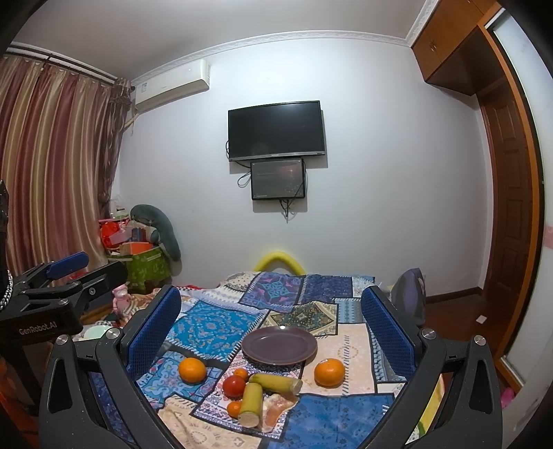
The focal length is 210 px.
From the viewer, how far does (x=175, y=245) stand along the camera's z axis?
171.9 centimetres

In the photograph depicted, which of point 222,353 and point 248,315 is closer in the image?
point 222,353

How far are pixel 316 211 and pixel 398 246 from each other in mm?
735

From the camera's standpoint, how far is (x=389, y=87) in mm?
1304

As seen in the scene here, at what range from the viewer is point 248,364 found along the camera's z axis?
0.432 m

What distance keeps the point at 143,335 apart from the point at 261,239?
63.14 inches

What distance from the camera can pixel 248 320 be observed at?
2.091ft

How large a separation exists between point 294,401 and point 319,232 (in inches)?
53.18

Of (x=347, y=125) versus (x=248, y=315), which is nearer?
(x=248, y=315)

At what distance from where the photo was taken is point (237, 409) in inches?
10.82

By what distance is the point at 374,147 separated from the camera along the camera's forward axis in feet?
4.641

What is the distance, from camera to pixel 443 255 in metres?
1.401

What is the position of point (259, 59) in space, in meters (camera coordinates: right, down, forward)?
(-0.094, -1.515, 1.461)

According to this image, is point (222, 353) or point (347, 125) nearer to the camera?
point (222, 353)

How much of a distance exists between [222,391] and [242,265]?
1.397m

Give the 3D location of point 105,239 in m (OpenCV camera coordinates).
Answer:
(-1.386, 0.091, 1.408)

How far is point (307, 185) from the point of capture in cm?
155.4

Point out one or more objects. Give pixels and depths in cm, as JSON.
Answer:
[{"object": "empty dark purple plate", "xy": [279, 346], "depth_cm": 50.1}, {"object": "red tomato", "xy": [234, 385], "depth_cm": 32.8}, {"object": "pinkish scrap", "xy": [278, 407], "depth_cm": 29.2}]
